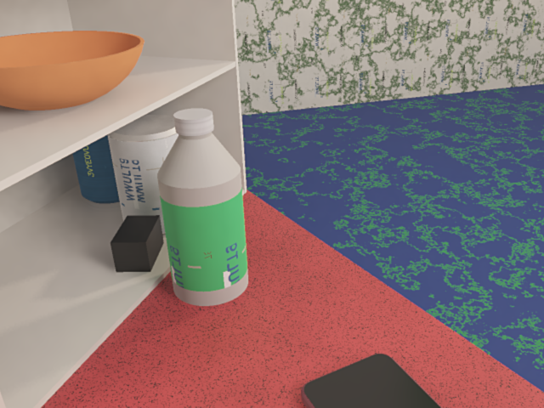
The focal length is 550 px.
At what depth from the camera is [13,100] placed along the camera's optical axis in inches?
16.67

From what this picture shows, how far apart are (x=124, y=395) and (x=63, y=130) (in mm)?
193

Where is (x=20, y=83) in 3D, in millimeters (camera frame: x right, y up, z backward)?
(-180, 86, -404)

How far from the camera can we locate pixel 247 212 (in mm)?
627

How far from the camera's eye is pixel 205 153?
42.8cm

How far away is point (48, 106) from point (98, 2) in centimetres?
24.4

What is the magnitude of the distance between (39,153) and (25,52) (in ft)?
0.677

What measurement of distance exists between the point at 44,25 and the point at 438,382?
0.542m

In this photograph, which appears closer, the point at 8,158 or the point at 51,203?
the point at 8,158

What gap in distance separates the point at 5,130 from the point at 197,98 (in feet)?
0.858

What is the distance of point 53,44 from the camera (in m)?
0.532

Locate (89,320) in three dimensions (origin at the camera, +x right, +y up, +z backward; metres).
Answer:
(-0.148, -0.095, -0.454)

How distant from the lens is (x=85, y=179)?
2.081ft

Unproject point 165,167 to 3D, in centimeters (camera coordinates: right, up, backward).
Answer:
(-8.4, 2.9, -43.8)

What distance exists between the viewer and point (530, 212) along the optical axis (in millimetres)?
2262

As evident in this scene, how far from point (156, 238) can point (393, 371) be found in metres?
0.264

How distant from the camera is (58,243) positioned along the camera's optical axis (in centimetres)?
57.0

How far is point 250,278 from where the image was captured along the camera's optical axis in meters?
0.508

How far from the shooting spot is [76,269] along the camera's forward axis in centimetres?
52.4
